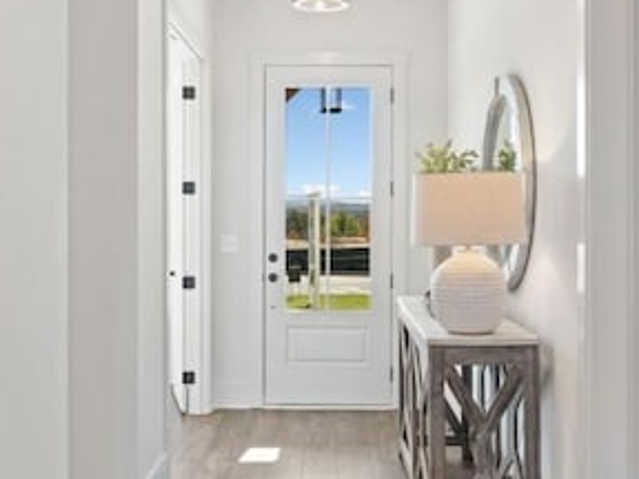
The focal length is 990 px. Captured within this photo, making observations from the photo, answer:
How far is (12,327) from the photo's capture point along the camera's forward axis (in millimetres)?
2300

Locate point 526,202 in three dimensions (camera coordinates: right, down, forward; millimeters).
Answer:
(766, -135, 3654)

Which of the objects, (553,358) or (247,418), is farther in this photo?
(247,418)

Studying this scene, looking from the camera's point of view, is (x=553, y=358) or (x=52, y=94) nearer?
(x=52, y=94)

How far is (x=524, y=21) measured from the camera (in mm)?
3775

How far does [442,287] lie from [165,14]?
1865 mm

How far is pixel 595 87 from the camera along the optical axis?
282cm

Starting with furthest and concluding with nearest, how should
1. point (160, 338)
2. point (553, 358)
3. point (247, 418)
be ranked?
point (247, 418) > point (160, 338) > point (553, 358)

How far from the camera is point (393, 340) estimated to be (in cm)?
624

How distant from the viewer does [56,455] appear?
267cm

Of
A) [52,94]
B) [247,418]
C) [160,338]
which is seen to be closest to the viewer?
[52,94]

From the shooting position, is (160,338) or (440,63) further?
(440,63)

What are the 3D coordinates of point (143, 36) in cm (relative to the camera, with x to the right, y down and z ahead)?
(-70, -80, 392)

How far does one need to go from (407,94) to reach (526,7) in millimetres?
2558

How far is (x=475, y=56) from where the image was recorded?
198 inches

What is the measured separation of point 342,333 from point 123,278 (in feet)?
8.85

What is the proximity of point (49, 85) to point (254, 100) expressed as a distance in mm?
3704

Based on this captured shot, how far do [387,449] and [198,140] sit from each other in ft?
7.10

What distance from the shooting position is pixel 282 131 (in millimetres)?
6307

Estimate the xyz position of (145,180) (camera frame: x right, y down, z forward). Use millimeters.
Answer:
(-700, -237, 3987)

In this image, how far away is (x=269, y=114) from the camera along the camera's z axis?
248 inches

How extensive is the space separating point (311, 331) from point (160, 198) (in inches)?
87.4

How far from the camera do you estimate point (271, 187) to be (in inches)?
248
